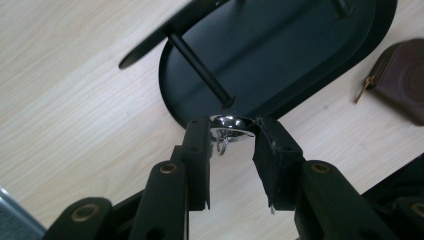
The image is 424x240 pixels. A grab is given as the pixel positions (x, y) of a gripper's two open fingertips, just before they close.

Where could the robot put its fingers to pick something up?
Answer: [[180, 84], [192, 23]]

